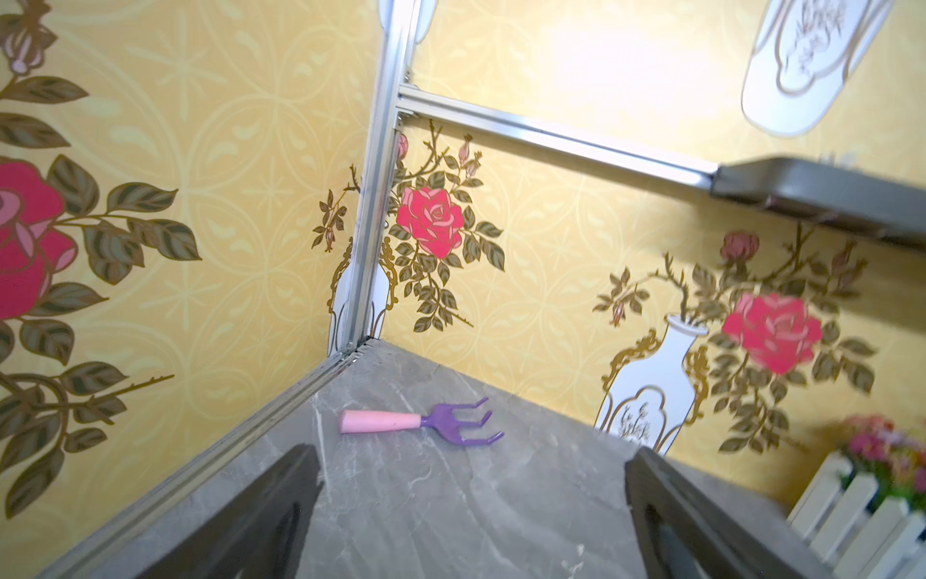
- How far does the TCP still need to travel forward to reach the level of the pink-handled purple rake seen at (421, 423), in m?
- 0.249 m
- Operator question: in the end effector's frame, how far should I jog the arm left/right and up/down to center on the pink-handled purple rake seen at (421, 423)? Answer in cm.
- 5.9 cm left; 27.3 cm down
